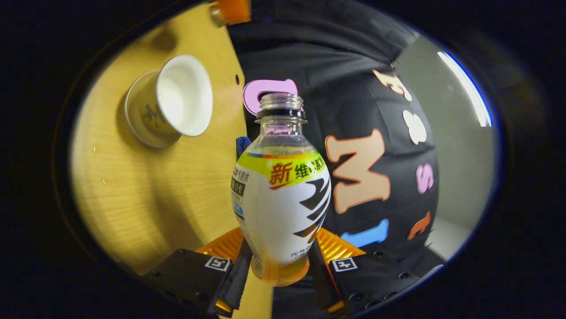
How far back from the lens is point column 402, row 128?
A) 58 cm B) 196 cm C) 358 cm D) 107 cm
A)
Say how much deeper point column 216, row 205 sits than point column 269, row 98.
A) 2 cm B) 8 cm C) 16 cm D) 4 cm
C)
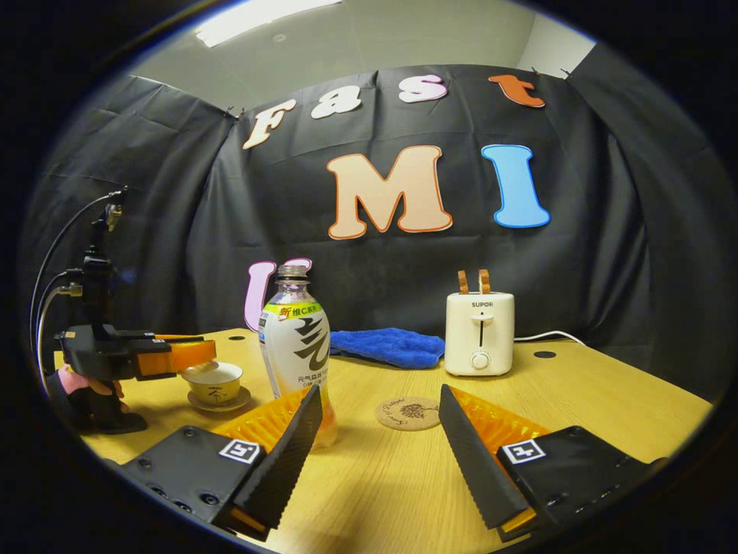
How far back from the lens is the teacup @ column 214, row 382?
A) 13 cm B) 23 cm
B)
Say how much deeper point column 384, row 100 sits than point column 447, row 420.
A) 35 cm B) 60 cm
B)
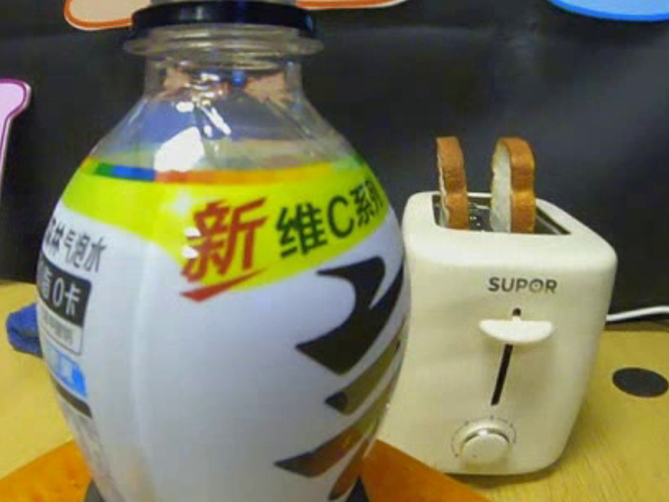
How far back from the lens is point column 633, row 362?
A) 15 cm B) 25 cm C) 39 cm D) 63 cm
C)
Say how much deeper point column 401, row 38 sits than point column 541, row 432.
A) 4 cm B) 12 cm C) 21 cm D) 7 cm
C)
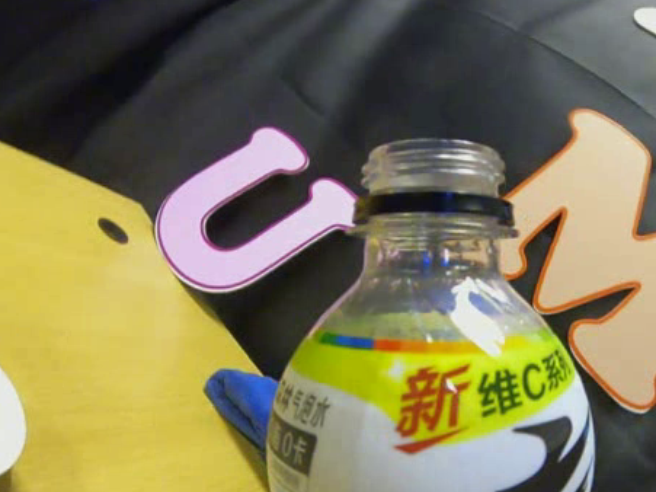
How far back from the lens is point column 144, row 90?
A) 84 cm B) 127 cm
A)
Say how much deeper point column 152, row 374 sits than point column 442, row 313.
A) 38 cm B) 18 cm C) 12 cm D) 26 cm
A)
